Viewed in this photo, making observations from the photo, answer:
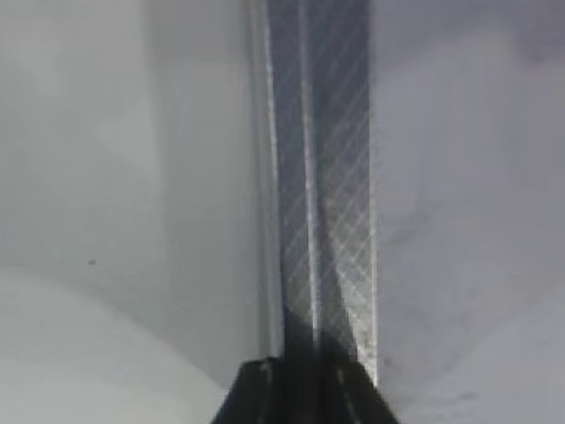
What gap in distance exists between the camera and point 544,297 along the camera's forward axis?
11.9cm

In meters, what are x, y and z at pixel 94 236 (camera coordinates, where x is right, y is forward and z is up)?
(-0.028, 0.110, -0.004)

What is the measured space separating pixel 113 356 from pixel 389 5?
68mm

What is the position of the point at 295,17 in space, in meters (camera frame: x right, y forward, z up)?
(0.002, 0.101, 0.027)

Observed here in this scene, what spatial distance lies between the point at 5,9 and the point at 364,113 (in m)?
0.051

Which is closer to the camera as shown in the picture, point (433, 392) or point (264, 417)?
point (264, 417)

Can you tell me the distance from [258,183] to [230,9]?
2.5 cm

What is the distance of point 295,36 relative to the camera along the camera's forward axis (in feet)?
0.334

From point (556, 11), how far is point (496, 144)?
2.1cm

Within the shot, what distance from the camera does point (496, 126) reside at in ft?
0.360

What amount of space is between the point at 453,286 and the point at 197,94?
0.164 ft

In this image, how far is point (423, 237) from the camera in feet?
0.369

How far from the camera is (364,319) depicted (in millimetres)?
114

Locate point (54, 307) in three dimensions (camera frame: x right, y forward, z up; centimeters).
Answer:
(-3.5, 11.1, -1.5)

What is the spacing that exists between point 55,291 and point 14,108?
0.091 feet

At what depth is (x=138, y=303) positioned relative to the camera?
11.4cm

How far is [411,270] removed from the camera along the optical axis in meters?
0.114

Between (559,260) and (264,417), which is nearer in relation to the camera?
(264,417)

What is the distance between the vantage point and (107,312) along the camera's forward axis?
0.113 metres

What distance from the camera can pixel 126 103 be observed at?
106mm

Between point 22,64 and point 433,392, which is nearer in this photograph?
point 22,64
